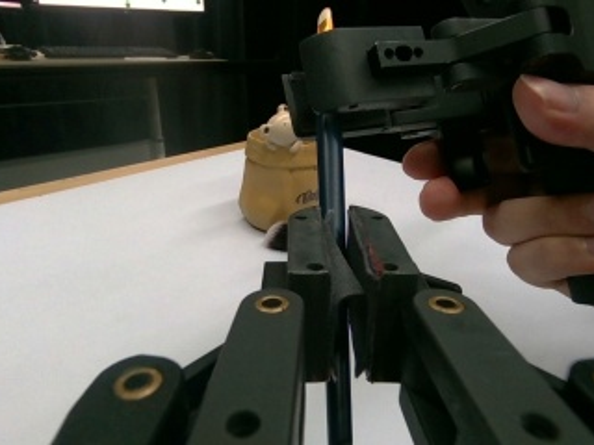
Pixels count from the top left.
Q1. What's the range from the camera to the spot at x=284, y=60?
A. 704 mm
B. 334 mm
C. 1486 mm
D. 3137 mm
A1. C

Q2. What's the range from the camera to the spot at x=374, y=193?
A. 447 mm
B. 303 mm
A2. A

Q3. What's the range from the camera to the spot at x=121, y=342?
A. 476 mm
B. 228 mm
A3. B

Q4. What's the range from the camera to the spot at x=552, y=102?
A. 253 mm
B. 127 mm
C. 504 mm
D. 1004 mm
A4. B

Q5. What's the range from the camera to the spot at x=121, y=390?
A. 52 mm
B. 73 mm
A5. A

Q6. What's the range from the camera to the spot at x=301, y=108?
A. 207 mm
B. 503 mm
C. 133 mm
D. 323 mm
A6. C

